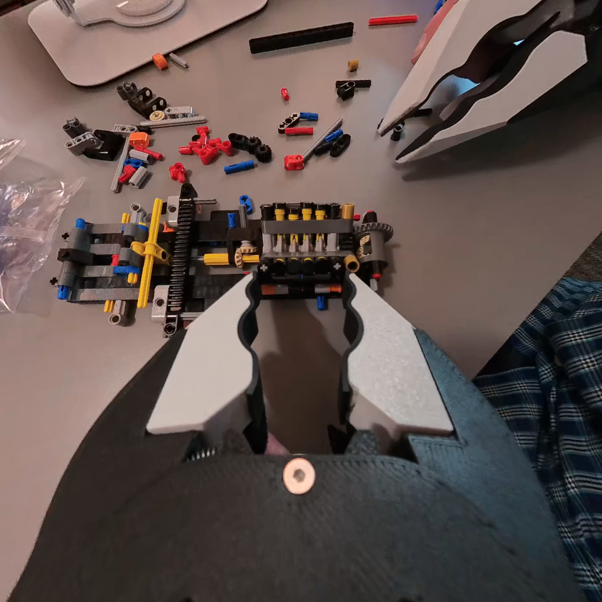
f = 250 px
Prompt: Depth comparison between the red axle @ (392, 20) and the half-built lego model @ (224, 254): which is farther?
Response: the red axle

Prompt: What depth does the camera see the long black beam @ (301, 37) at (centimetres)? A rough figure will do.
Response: 24 cm

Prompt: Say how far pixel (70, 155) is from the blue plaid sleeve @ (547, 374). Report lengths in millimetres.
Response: 432 mm

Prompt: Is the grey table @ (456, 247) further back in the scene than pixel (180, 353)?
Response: yep

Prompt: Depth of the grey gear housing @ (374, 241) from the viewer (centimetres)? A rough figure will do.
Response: 15 cm

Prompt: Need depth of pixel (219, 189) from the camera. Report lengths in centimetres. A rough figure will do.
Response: 20 cm

